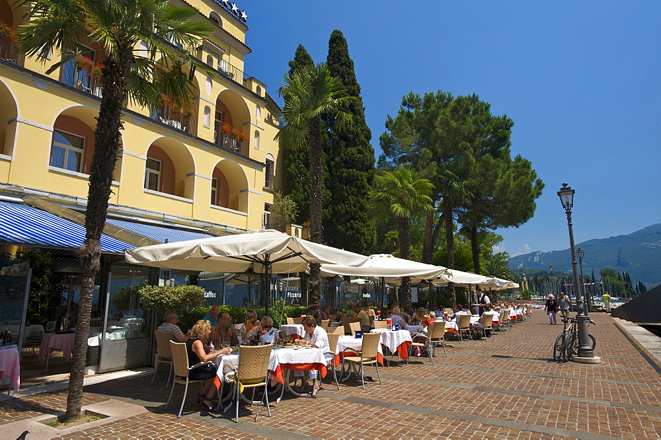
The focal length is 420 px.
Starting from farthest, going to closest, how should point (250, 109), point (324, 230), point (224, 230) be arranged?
point (324, 230), point (250, 109), point (224, 230)

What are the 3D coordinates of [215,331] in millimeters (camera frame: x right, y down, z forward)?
(-1886, 1832, 6836)

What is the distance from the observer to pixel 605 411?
5.90 m

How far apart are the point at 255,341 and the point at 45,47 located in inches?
230

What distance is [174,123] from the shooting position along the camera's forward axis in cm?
1778

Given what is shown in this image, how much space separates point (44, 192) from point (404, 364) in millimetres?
11618

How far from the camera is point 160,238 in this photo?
12.6m

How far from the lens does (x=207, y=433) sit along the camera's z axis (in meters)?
4.95

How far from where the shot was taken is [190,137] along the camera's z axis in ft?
58.2

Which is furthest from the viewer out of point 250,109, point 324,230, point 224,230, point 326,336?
point 324,230

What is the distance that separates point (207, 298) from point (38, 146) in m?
7.22

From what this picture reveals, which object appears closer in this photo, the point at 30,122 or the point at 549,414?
the point at 549,414

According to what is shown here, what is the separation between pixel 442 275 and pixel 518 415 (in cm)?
760

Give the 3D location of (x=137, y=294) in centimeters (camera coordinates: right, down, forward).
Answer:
(-453, 175, 977)

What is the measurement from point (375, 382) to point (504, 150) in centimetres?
2534

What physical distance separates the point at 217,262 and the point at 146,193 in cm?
726

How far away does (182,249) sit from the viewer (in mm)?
7402

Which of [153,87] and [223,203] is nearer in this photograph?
[153,87]

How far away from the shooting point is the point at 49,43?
6664 mm

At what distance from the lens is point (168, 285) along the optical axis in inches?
404

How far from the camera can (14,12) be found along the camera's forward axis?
14.0m

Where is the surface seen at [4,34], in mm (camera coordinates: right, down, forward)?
(-10034, -5735, 12812)

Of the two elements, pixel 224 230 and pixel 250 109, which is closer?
pixel 224 230
